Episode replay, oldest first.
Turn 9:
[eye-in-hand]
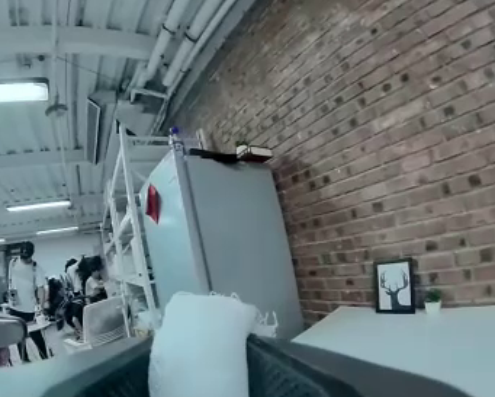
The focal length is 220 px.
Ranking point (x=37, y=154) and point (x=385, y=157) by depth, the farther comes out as point (x=37, y=154).
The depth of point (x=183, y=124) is 2.02 m.
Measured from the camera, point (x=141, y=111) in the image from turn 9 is 1.95 m away.
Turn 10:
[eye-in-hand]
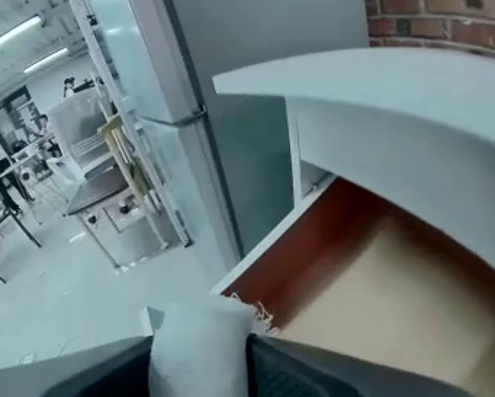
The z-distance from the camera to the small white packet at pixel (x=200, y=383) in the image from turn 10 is 0.07 m.
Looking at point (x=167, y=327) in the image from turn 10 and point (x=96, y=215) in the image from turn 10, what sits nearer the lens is point (x=167, y=327) in the image from turn 10.
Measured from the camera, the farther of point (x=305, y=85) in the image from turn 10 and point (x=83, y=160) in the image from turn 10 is point (x=83, y=160) in the image from turn 10.
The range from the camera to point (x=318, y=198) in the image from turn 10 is 0.24 m.
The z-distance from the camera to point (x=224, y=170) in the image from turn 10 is 0.40 m.
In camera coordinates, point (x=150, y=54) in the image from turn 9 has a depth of 1.54 m.
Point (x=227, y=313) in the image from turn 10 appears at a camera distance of 0.09 m.
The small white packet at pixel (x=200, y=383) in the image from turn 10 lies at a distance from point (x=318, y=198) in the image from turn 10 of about 0.21 m.
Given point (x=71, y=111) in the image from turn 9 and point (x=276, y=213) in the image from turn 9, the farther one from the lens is point (x=71, y=111) in the image from turn 9.
